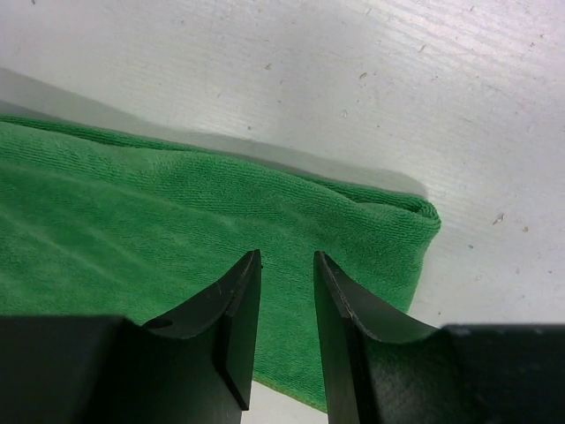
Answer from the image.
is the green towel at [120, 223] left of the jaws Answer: yes
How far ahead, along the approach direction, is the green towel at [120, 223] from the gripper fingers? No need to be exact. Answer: 50 mm
